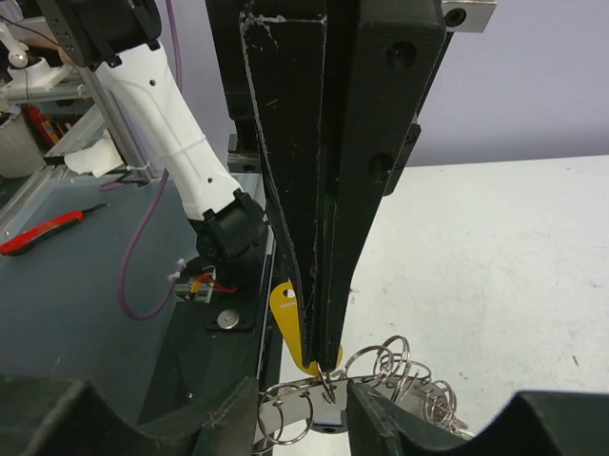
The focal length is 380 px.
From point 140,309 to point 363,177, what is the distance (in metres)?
0.515

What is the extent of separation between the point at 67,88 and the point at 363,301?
104.6 centimetres

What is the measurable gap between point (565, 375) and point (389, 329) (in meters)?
0.193

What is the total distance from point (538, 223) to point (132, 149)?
2.323 ft

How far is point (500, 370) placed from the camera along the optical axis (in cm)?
41.7

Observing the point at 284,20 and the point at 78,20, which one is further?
the point at 78,20

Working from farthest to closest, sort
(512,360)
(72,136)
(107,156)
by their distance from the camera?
(72,136), (107,156), (512,360)

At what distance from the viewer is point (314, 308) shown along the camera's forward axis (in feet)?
0.423

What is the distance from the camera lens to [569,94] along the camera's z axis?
2.071ft

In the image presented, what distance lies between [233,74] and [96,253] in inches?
23.76

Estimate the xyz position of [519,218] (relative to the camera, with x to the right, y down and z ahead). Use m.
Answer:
(0.333, -0.013, 0.573)

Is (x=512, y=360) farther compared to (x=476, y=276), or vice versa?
(x=476, y=276)

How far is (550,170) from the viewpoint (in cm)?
64.3

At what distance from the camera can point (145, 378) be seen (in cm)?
46.2

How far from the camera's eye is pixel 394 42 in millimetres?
89

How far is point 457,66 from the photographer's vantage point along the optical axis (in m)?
0.610

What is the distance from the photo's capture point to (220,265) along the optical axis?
511 millimetres

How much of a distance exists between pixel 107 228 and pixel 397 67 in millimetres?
691

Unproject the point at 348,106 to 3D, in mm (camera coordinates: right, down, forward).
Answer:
(12, -32, 99)

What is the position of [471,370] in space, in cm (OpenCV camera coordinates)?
(19.2, 16.3, 42.2)

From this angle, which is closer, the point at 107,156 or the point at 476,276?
the point at 476,276

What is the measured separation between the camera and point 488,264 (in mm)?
519

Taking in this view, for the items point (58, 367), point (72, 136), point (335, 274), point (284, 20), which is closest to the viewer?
point (284, 20)
